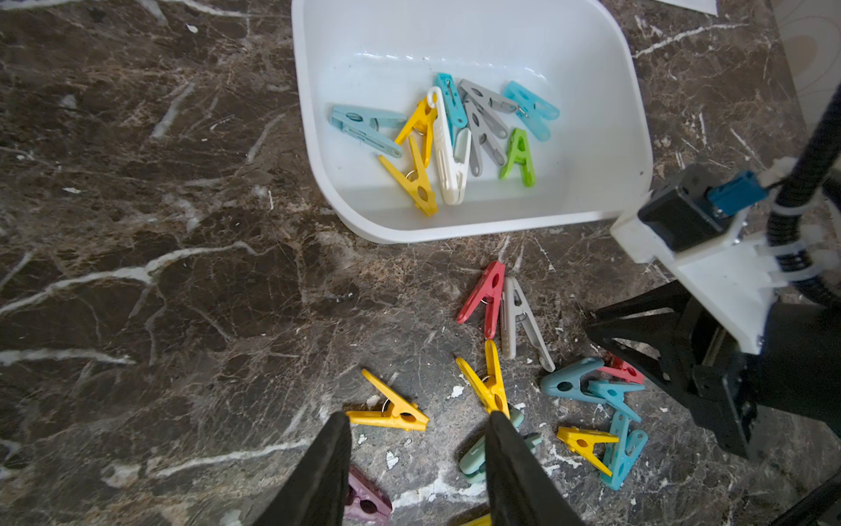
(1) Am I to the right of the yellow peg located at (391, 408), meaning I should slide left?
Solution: yes
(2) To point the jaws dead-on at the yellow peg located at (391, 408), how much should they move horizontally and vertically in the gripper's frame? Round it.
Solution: 2 cm left; 8 cm down
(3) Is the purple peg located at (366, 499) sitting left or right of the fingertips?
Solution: left
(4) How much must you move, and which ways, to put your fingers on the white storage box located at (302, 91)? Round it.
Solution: 6 cm left; 9 cm up; 11 cm forward
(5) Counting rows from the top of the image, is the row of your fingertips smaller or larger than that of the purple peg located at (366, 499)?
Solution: smaller
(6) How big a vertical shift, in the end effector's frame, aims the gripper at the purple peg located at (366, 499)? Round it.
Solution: 12 cm down
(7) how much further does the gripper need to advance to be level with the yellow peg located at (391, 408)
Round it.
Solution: roughly 7 cm
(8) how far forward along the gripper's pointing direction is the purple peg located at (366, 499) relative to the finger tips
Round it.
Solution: roughly 4 cm
